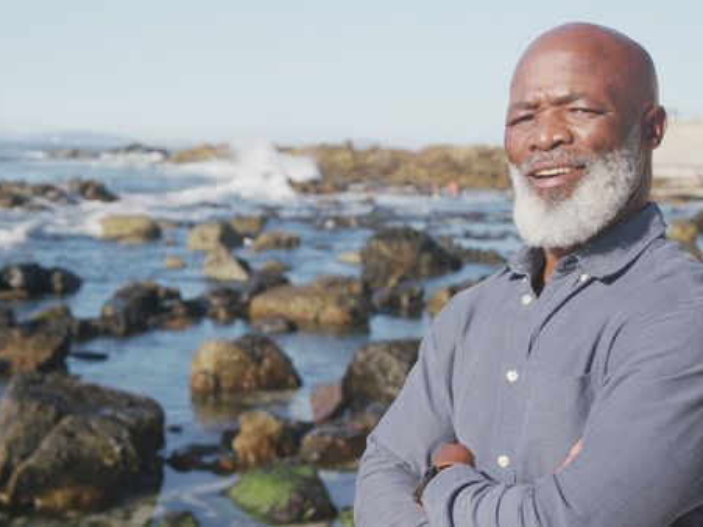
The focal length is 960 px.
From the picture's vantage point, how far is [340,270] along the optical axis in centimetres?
2451

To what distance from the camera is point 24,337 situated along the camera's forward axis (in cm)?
1350

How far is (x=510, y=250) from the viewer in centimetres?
2907

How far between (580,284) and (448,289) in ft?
53.9

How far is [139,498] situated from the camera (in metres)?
8.39

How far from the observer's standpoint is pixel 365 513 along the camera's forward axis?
2.67 metres

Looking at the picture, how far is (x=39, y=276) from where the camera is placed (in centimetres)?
2046

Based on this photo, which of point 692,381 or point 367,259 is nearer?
point 692,381

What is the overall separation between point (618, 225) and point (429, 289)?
1914cm

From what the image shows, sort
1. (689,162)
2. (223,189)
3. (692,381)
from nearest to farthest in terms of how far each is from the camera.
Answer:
(692,381)
(223,189)
(689,162)

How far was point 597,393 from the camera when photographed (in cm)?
221

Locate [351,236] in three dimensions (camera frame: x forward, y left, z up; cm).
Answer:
(3327, 0, 94)

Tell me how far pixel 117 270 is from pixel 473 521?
22533 mm

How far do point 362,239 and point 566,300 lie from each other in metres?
30.1

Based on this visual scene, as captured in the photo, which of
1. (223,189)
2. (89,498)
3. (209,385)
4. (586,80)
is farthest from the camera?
(223,189)

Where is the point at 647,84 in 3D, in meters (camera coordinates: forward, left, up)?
(2.43, -0.74, 0.45)

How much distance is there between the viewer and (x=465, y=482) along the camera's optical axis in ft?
7.58

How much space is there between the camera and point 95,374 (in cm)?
1322

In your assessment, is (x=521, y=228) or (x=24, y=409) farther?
(x=24, y=409)

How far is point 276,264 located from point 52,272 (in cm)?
532

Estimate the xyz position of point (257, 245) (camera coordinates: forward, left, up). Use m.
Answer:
(28.53, 2.78, 0.53)

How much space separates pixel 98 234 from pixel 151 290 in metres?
14.0

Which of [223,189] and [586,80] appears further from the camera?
[223,189]
